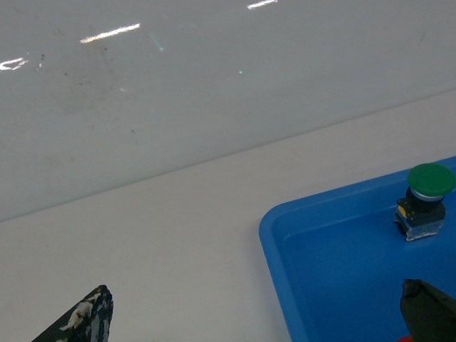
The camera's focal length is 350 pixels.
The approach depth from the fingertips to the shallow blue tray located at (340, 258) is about 8.4 inches.
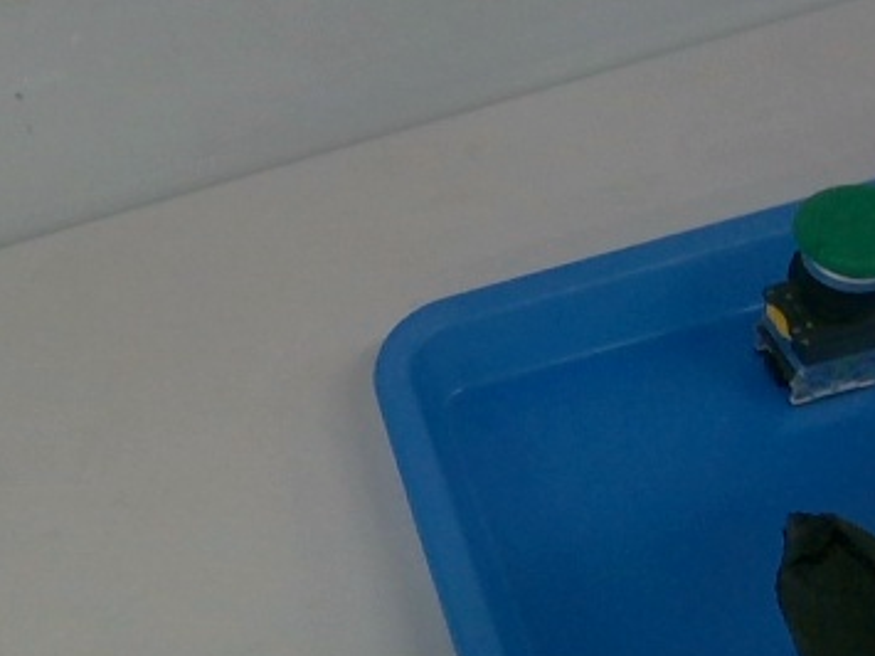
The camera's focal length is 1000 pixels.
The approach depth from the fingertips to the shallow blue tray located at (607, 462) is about 8.3 inches.
